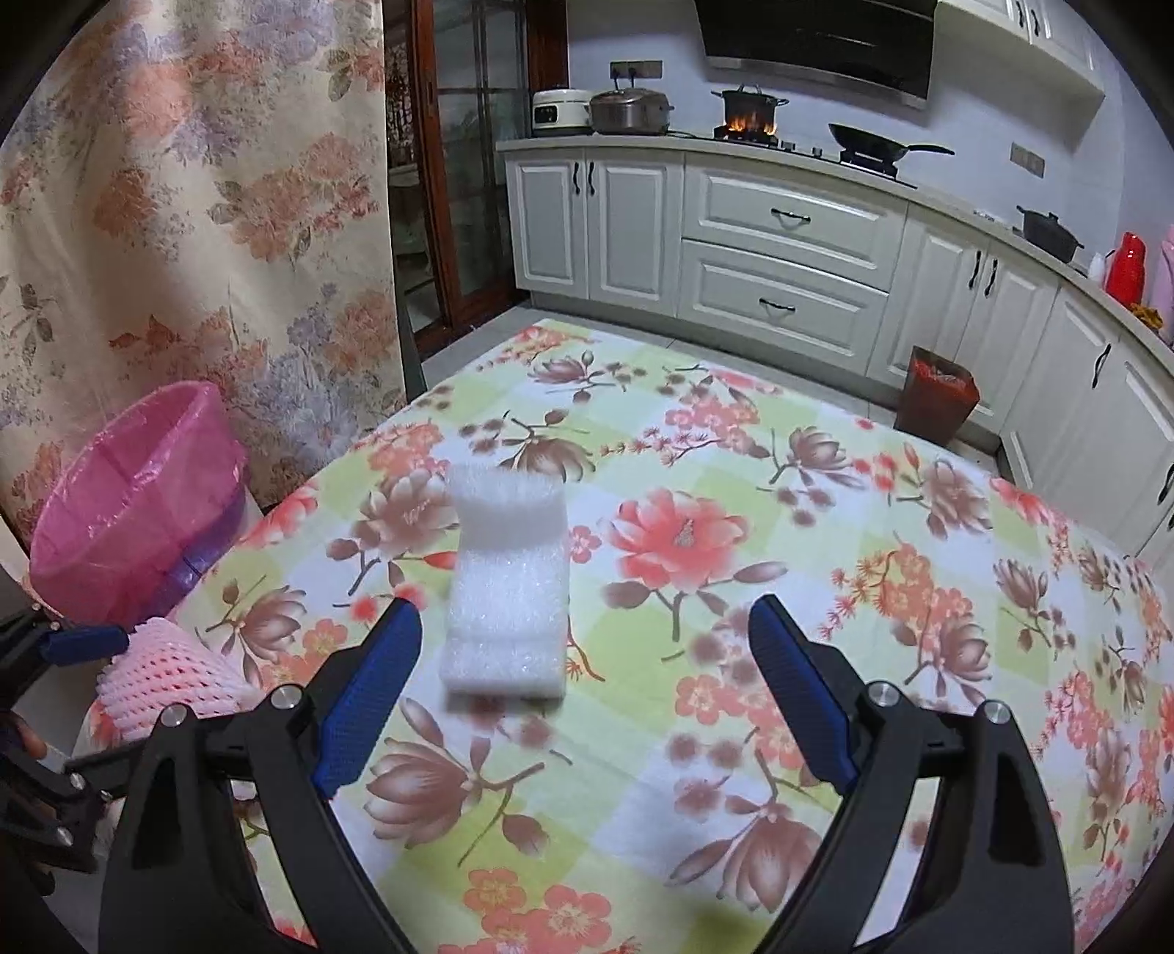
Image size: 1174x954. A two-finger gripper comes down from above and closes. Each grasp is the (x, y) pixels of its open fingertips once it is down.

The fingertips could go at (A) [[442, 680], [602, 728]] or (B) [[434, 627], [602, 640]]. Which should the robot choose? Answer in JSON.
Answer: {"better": "B", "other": "slips"}

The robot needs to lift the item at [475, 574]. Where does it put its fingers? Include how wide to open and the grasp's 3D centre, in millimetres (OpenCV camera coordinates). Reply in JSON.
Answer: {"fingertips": [[434, 593], [594, 598]], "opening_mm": 74, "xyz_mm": [-33, 50, 196]}

